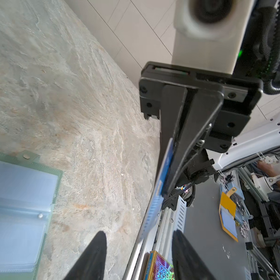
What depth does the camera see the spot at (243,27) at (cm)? About 9.5 cm from the camera.
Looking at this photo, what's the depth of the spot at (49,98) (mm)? 362 mm or so.
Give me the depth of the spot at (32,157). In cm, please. Roughly 27.4 cm.
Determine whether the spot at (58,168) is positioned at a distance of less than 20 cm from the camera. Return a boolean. false
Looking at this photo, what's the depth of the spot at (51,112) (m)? Estimated at 0.348 m.
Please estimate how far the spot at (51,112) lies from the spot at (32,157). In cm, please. roughly 11.4 cm
